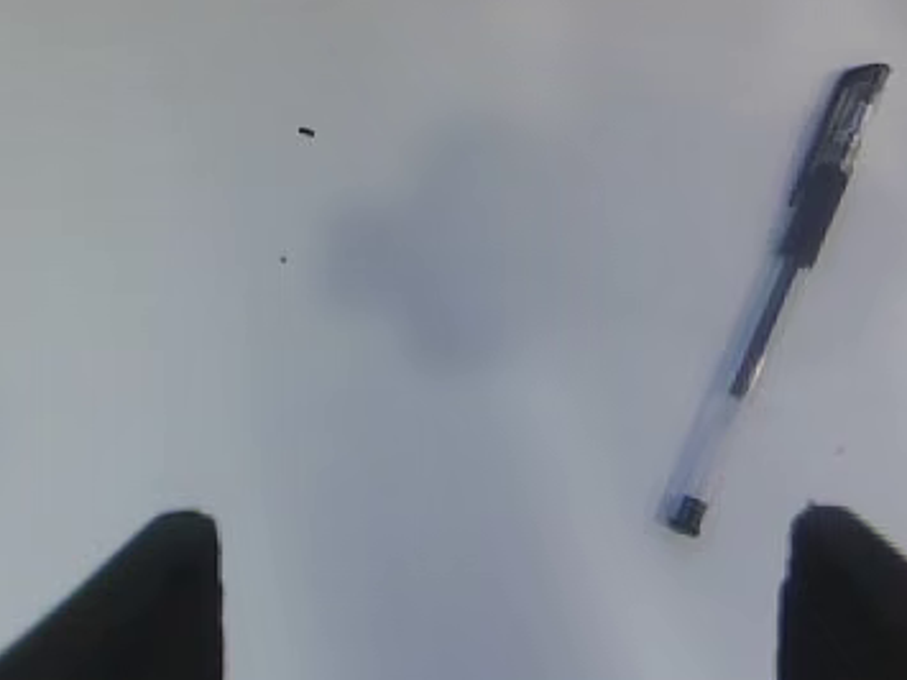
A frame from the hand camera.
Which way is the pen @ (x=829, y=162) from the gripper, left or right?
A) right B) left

A)

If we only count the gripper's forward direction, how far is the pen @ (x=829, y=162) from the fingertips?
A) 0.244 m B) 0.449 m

A)

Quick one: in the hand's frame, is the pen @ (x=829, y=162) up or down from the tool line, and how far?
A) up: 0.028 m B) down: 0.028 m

B)

